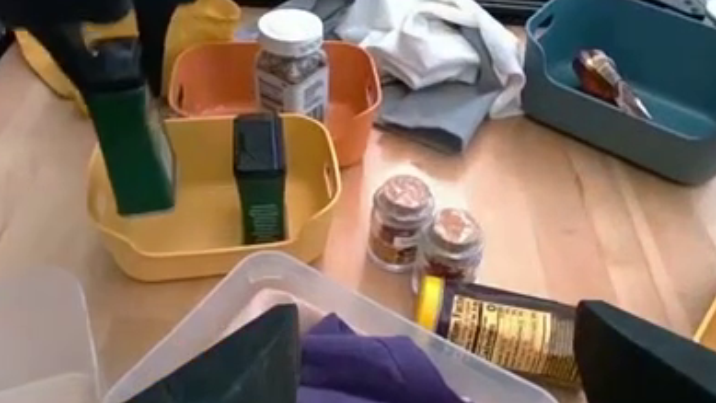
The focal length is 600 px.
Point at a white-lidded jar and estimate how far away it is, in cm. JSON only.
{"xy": [289, 65], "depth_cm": 41.5}
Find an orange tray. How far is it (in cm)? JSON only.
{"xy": [343, 83], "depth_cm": 50.7}
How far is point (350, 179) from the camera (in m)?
0.48
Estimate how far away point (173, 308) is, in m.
0.38
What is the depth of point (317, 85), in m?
0.44
